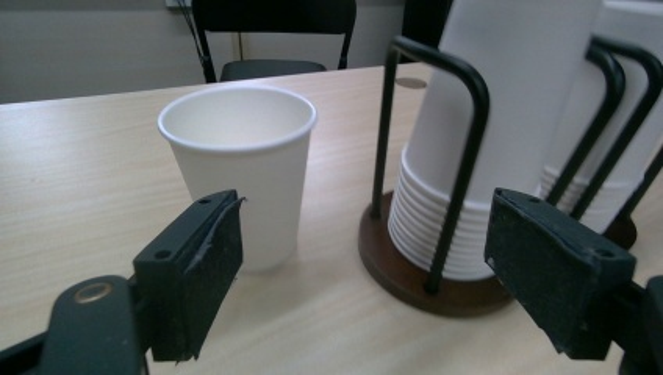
> Point to any cup, then give the depth in centimeters.
(243, 166), 15.5 centimetres
> Which has the lower depth value, the spot at (438, 103) or the spot at (32, 157)? Answer in a sentence.
For the spot at (438, 103) versus the spot at (32, 157), closer to the camera is the spot at (438, 103).
> Compare the rack at pixel (426, 274) with the spot at (635, 335): which one is closer to the camera? Answer in a sentence.
Of the rack at pixel (426, 274) and the spot at (635, 335), the one in front from the camera's view is the spot at (635, 335).
